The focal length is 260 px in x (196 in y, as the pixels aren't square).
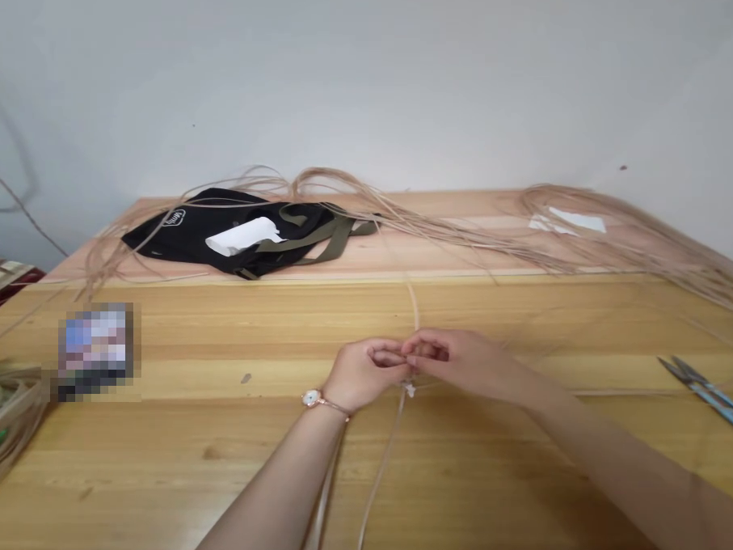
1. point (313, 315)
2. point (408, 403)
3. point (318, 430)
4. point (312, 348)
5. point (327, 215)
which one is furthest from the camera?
point (327, 215)

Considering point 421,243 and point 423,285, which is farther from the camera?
point 421,243

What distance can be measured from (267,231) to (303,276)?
0.453ft

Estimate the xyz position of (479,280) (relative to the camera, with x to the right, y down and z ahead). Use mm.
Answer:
(182, 13, 443)

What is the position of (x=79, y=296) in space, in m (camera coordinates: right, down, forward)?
(-0.463, 0.045, 0.362)

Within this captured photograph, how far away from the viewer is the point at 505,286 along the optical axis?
43.9 centimetres

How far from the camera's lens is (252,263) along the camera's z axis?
0.40m

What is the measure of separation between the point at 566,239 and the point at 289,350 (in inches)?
22.67

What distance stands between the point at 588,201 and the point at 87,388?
1023 mm

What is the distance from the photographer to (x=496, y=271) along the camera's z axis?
0.46 meters

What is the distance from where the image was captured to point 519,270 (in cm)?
46.5

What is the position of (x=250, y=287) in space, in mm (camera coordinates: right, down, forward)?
(-193, 27, 401)

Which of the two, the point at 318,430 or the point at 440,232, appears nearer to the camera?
the point at 318,430

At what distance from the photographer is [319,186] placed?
2.142 feet

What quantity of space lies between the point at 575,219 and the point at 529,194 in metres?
0.13

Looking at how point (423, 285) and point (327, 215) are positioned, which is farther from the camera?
point (327, 215)

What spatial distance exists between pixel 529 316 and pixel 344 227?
37.7 centimetres

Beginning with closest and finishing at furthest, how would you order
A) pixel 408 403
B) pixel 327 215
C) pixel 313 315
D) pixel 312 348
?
pixel 408 403
pixel 312 348
pixel 313 315
pixel 327 215

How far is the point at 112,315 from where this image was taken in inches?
13.26

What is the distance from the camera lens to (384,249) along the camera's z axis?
489 millimetres

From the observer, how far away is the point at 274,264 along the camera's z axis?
44.1 centimetres

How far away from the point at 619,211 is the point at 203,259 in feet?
2.87

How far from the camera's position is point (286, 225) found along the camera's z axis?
513mm
